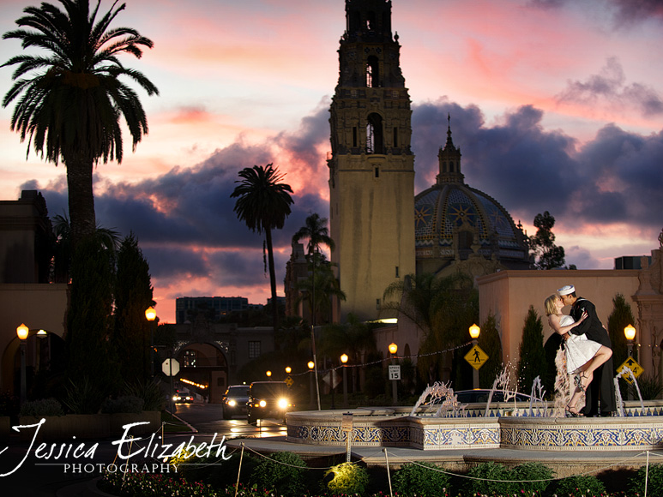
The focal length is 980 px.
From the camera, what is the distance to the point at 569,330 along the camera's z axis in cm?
1561

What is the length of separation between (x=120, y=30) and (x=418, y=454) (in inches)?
1135

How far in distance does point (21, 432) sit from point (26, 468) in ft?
31.3

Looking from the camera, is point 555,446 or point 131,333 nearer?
point 555,446

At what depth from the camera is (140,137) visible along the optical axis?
39.4 m

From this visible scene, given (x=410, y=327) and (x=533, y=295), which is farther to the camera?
(x=410, y=327)

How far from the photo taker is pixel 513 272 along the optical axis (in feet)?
129

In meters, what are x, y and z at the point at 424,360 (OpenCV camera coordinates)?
(4.73, 5.71, 50.22)

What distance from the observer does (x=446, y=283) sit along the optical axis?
195 feet

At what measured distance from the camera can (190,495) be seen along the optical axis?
48.4ft

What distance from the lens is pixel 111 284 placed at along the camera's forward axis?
3390 cm

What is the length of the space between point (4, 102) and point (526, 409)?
89.0ft

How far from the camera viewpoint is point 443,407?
17.6m

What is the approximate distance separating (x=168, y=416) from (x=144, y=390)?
22.0ft

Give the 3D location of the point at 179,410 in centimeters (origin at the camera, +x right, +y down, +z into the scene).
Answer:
(-877, 940, 5697)

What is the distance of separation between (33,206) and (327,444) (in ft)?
112

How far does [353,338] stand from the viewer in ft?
230

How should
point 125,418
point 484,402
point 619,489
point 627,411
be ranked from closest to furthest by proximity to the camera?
1. point 619,489
2. point 627,411
3. point 484,402
4. point 125,418

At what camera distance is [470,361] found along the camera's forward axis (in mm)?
27862

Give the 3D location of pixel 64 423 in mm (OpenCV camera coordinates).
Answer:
(-7966, 5239, 29466)

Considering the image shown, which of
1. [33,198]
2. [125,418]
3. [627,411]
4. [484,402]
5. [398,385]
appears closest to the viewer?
[627,411]

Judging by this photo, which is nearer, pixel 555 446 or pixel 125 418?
pixel 555 446

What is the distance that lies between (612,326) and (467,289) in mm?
23849
